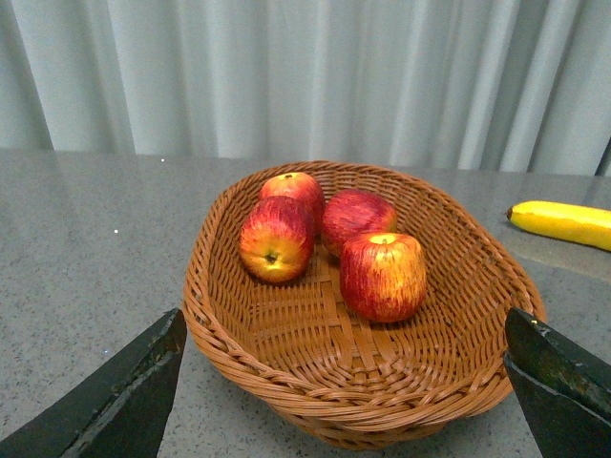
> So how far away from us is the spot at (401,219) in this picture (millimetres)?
~415 mm
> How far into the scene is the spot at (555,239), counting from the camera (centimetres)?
~45.1 cm
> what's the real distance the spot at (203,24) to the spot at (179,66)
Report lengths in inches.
~3.5 in
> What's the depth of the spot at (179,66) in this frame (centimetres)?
~63.7 cm
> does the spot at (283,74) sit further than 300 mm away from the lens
Yes
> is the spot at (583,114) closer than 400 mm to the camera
No
